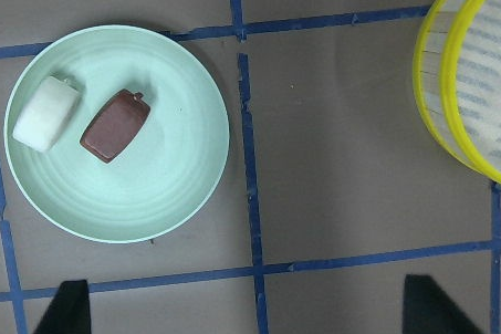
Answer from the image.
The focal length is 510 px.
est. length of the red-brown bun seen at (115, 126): 67 mm
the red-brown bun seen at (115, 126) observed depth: 438 mm
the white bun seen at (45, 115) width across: 38 mm
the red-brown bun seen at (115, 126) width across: 38 mm
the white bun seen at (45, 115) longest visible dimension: 65 mm
